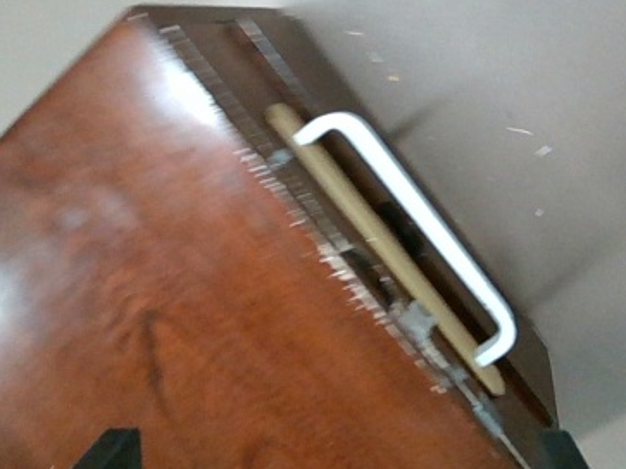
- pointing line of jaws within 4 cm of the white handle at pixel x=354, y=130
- Nope.
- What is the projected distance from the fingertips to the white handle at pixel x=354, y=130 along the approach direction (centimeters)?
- About 19.6 cm.
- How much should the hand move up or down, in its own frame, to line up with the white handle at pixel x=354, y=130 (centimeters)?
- Up by 7.9 cm.
